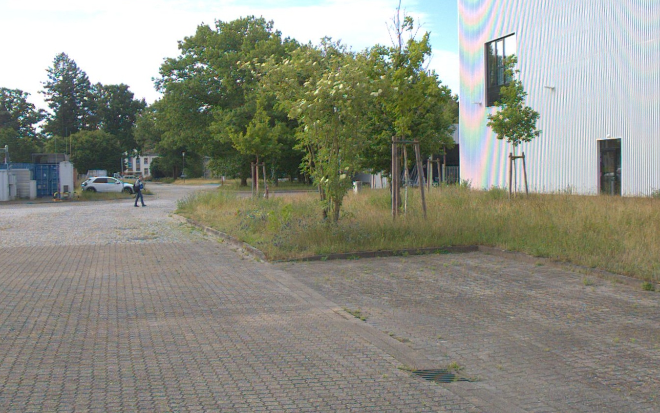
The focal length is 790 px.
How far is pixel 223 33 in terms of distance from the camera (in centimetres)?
7761

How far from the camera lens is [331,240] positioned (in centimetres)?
1562

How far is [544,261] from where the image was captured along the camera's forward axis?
13111 mm

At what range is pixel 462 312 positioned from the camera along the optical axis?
31.2 feet

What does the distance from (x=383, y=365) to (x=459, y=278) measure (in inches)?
206

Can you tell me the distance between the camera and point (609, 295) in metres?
10.4

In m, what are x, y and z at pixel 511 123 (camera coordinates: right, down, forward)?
(7.16, -3.11, 31.30)

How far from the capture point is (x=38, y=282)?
12195 mm

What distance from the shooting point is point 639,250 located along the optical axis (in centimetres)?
1306

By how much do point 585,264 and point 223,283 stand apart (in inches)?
222

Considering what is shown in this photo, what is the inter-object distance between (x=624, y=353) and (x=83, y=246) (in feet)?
45.6

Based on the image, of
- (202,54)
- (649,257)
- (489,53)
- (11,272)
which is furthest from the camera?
(202,54)

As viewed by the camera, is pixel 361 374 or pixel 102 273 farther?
pixel 102 273

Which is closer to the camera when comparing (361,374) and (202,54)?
(361,374)

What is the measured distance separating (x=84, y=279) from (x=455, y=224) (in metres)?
7.85

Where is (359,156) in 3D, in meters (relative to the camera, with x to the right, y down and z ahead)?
(0.66, -1.05, 17.48)

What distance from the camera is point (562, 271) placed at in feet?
40.7

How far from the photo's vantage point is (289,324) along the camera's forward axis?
356 inches

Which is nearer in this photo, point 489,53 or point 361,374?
point 361,374

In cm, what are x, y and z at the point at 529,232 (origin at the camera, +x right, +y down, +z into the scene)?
(382, 48, 1526)

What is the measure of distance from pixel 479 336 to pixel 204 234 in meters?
14.6

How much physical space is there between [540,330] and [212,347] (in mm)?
3409

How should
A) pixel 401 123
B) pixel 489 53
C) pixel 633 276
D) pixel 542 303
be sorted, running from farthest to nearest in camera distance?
pixel 489 53 > pixel 401 123 > pixel 633 276 > pixel 542 303
